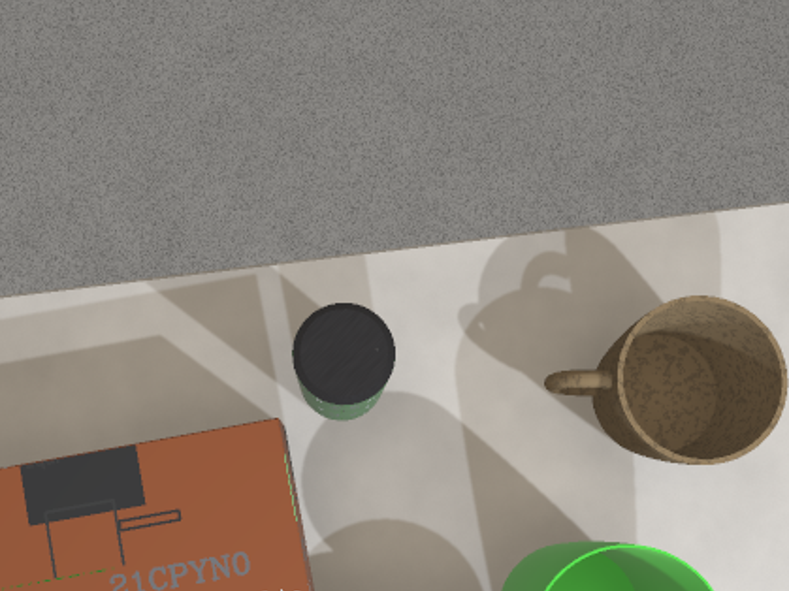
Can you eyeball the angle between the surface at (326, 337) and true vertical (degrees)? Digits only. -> 90
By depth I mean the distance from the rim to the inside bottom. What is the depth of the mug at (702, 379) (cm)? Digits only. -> 8.6
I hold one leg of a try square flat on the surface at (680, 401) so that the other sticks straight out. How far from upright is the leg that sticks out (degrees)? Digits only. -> 0
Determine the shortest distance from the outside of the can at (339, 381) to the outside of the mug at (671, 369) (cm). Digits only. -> 9.2
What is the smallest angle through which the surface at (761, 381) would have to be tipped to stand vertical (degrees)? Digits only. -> 3
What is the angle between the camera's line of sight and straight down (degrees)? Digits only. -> 11
